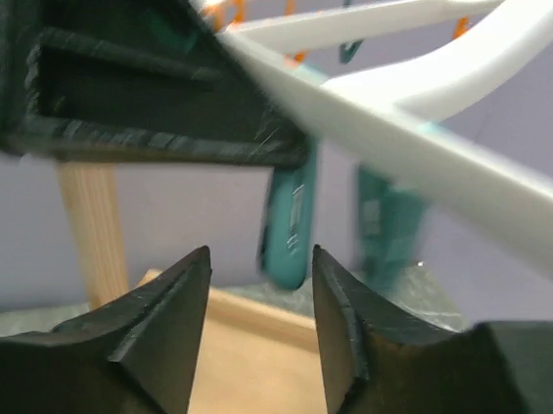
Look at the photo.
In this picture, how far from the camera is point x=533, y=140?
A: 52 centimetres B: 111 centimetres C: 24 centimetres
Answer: A: 52 centimetres
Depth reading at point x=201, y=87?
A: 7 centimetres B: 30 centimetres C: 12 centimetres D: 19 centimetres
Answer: C: 12 centimetres
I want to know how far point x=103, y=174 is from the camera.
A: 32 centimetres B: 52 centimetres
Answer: A: 32 centimetres
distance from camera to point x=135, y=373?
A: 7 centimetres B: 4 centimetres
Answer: A: 7 centimetres
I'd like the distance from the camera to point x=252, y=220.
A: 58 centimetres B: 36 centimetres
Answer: A: 58 centimetres
